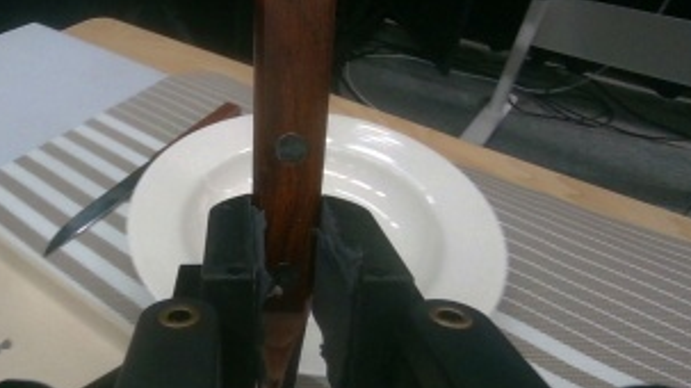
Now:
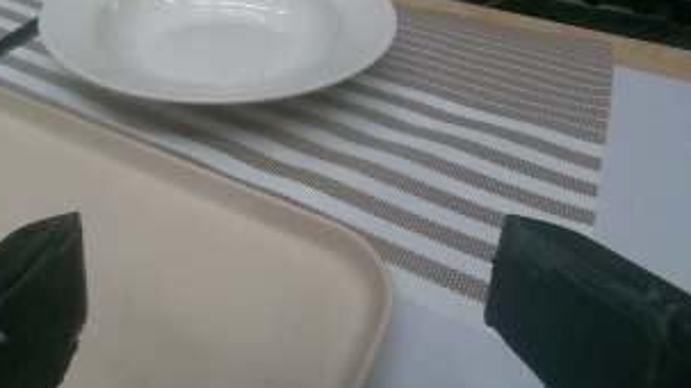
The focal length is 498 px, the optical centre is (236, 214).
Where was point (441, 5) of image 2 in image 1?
[533, 178]
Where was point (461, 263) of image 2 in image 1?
out of view
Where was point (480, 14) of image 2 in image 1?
[581, 194]
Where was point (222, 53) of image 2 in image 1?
hidden
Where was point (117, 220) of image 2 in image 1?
out of view
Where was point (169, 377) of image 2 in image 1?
out of view
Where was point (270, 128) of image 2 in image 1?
hidden
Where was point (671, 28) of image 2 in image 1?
out of view
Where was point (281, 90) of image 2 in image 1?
hidden
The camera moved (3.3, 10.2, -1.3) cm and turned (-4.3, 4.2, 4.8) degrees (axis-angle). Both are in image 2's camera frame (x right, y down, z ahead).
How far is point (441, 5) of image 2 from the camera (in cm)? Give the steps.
Same point in image 1: (533, 178)
Lens distortion: small
With the camera's turn undone = (533, 178) rotated by (4.3, -4.2, -4.8) degrees = (483, 120)
Disparity in y = 120 - 5 = 115 px
Pixels from centre = 120 - 214 = -94 px
Depth = (focal length · move down - pixels from centre · move ahead) / disparity = (498 · 10.2 - (-94) · (-1.3)) / 115 = (5079.6 - 122.2) / 115 = 4957.4 / 115 = 43.1 cm
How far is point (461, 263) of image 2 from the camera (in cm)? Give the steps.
Same point in image 1: out of view, so can't triangulate
Depth by eye ≈ 21.1 cm
